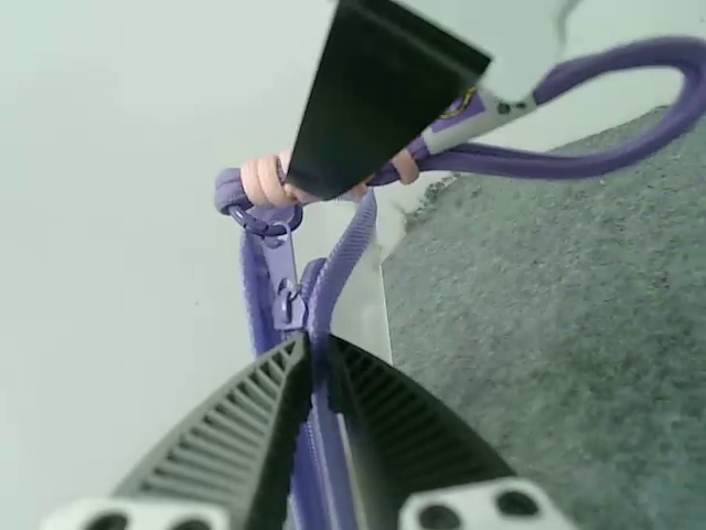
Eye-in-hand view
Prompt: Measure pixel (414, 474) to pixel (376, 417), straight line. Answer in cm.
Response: About 1.7 centimetres, straight-line.

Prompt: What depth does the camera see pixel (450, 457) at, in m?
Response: 0.085 metres.

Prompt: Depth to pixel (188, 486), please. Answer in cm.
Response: The depth is 8.0 centimetres.

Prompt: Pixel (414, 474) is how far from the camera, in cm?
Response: That's 8.1 centimetres.

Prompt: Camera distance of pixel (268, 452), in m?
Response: It's about 0.087 metres away.

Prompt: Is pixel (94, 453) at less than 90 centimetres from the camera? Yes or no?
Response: Yes.

